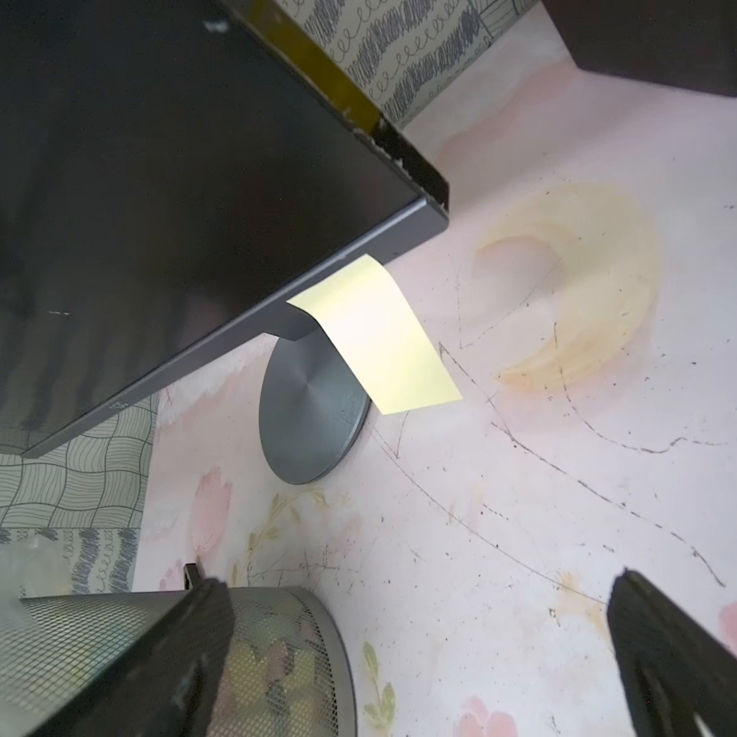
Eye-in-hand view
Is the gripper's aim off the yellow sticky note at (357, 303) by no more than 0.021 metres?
no
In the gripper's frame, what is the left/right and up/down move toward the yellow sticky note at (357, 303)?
It's 29 millimetres left and 24 millimetres up.
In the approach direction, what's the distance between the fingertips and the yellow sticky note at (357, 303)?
Roughly 122 millimetres ahead of the tips.
